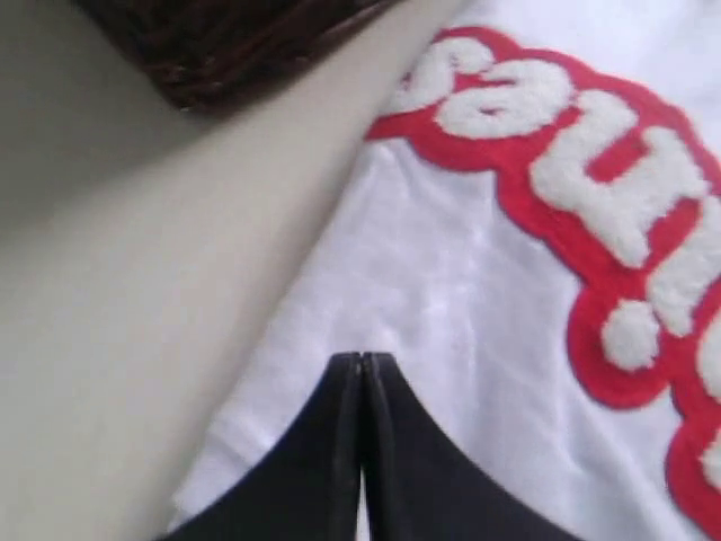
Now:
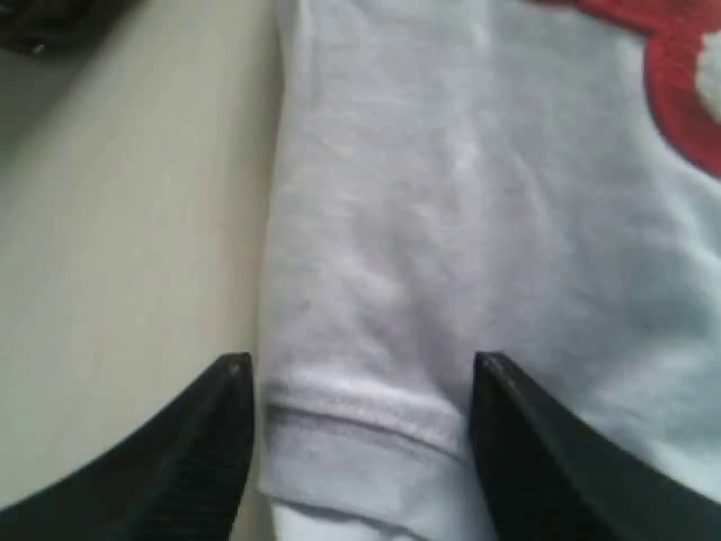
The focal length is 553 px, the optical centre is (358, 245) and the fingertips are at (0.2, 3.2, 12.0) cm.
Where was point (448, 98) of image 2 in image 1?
[438, 265]
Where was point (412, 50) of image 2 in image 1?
[428, 224]
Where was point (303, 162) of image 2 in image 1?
[323, 268]
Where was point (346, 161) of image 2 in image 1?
[351, 278]
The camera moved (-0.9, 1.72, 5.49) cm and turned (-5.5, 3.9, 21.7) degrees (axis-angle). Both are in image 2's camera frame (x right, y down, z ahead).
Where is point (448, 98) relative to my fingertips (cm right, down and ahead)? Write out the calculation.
Same point in image 1: (438, 265)
Lens distortion: small
Corrected for the turn = (438, 265) rotated by (5.5, -3.9, -21.7) degrees = (393, 189)
Disparity in y = 189 - 98 = 91 px
Pixels from centre = 189 - 245 = -56 px
Depth = (focal length * move down - pixels from centre * move ahead) / disparity = (553 * 1.72 - (-56) * 5.49) / 91 = (951.16 - (-307.44)) / 91 = 1258.6 / 91 = 13.8 cm
Right of the camera = (x - centre x) * depth / focal length = (448 - 358) * 13.8 / 553 = 2.2 cm
Down from the camera = (y - centre y) * depth / focal length = (98 - 245) * 13.8 / 553 = -3.7 cm
From the fingertips = (right, down, depth) - fingertips = (2.2, -3.7, 13.8) - (0.2, 3.2, 12.0) = (2.0, -6.9, 1.8) cm
Would the fingertips close on that exact spot? no
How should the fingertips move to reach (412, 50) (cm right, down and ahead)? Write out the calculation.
Same point in image 1: (428, 224)
Lens distortion: small
Corrected for the turn = (428, 224) rotated by (5.5, -3.9, -21.7) degrees = (369, 154)
Disparity in y = 154 - 50 = 104 px
Pixels from centre = 154 - 245 = -91 px
Depth = (focal length * move down - pixels from centre * move ahead) / disparity = (553 * 1.72 - (-91) * 5.49) / 104 = (951.16 - (-499.59)) / 104 = 1450.75 / 104 = 13.9 cm
Right of the camera = (x - centre x) * depth / focal length = (412 - 358) * 13.9 / 553 = 1.4 cm
Down from the camera = (y - centre y) * depth / focal length = (50 - 245) * 13.9 / 553 = -4.9 cm
From the fingertips = (right, down, depth) - fingertips = (1.4, -4.9, 13.9) - (0.2, 3.2, 12.0) = (1.2, -8.1, 1.9) cm
Would the fingertips close on that exact spot? no
